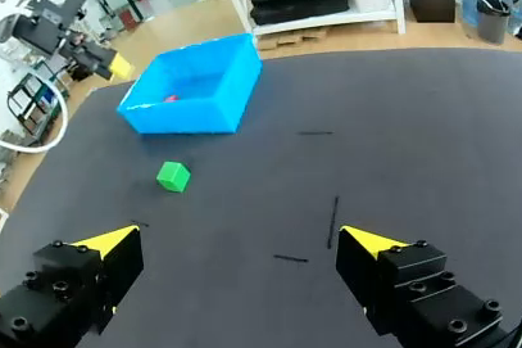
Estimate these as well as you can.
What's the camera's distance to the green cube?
35.4 centimeters

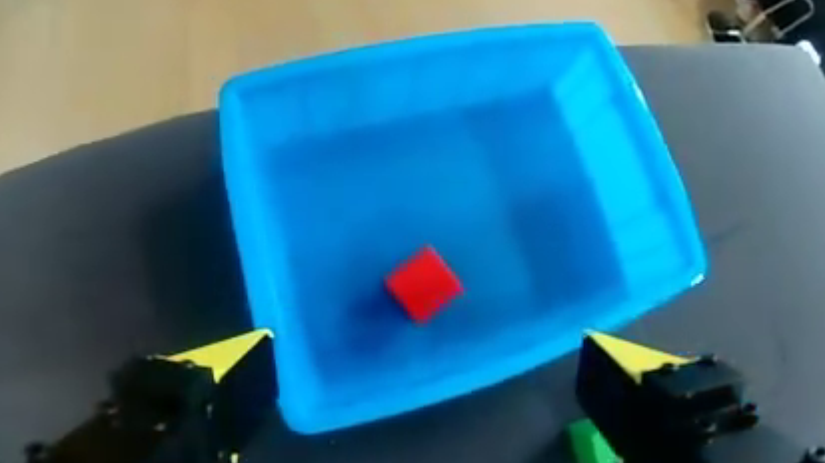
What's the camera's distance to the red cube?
20.6 centimeters

